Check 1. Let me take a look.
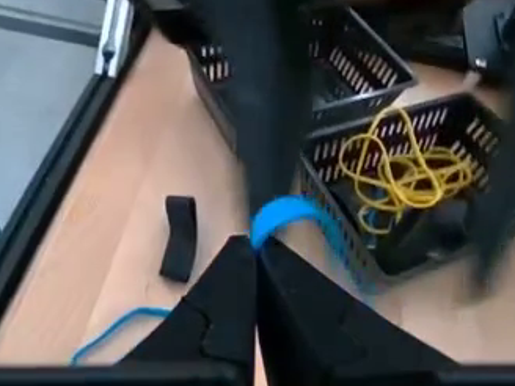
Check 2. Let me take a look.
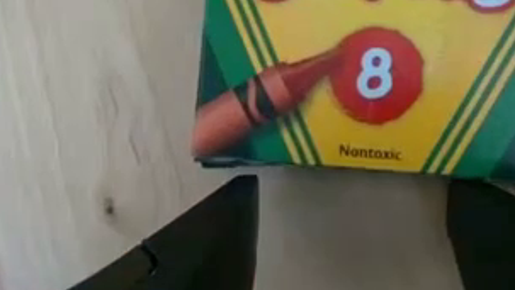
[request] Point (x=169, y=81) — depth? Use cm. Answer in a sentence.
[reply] Point (x=169, y=81) lies at roughly 12.1 centimetres from the camera.
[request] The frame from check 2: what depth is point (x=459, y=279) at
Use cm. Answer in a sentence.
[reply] The scene depth at point (x=459, y=279) is 10.7 centimetres.
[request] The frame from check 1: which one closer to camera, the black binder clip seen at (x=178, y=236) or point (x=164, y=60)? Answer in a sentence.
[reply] From the camera's viewpoint, the closer of the black binder clip seen at (x=178, y=236) and point (x=164, y=60) is the black binder clip seen at (x=178, y=236).
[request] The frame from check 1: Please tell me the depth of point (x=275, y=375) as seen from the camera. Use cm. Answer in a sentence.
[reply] The range from the camera to point (x=275, y=375) is 8.6 centimetres.
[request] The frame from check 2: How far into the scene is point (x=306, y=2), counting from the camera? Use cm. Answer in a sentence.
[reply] The image puts point (x=306, y=2) at a depth of 10.2 centimetres.
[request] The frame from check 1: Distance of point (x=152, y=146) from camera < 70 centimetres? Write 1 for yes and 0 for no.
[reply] 1
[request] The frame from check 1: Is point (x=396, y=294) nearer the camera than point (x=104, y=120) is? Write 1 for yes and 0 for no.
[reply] 1
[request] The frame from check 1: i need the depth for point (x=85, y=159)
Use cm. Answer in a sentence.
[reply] The range from the camera to point (x=85, y=159) is 37.5 centimetres.
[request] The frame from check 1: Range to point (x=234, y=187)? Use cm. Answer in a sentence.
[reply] Measured from the camera, point (x=234, y=187) is 37.7 centimetres away.
